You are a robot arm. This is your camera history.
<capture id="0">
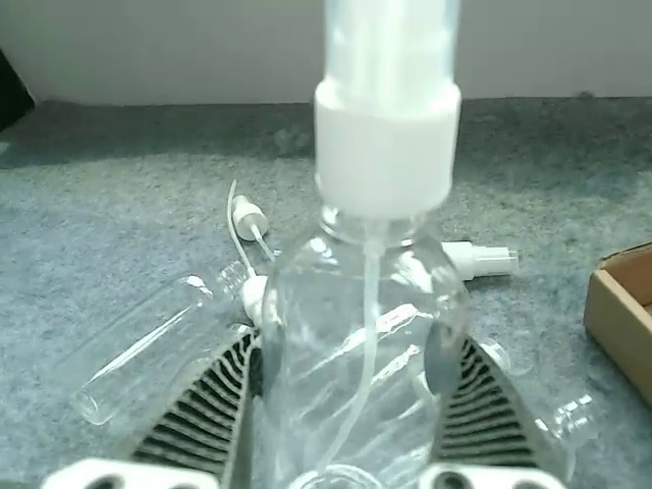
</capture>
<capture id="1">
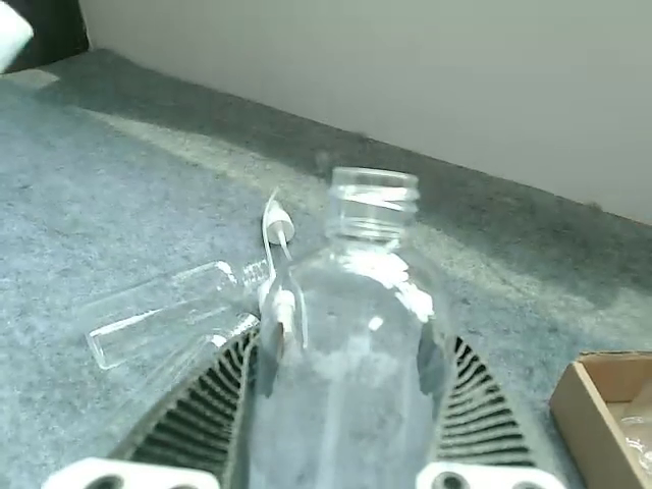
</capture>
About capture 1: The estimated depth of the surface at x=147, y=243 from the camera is 35 cm.
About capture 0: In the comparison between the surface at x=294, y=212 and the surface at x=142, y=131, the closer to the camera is the surface at x=294, y=212.
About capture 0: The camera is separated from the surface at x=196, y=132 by 48 cm.
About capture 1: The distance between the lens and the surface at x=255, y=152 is 47 cm.
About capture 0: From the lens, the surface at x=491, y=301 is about 25 cm away.
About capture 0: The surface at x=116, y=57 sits 54 cm from the camera.
